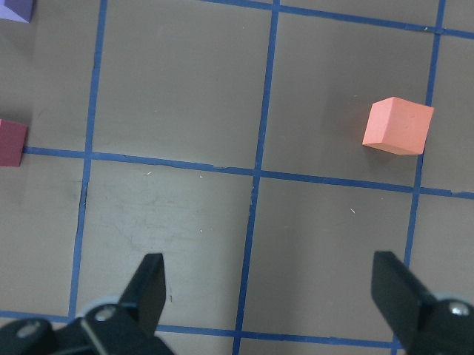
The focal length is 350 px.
Q1. Holding the gripper still, which way must the pinkish-red block at pixel x=9, y=143 be shifted, left or right as the camera sees it, to end up at the gripper?
A1. right

Q2. If a person has spotted the orange block at pixel x=397, y=126, is looking leftward in the picture the right advice for finding the pinkish-red block at pixel x=9, y=143?
A2. yes

Q3. If the camera turned away from the orange block at pixel x=397, y=126 by mistake, from which edge of the view would the orange block at pixel x=397, y=126 leave, right or left?
A3. right

